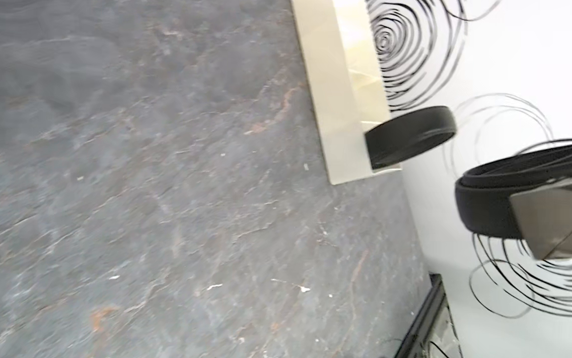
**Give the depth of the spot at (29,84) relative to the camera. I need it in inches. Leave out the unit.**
9.3

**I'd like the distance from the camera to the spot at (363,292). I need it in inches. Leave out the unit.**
20.3

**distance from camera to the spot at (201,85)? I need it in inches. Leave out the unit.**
13.9

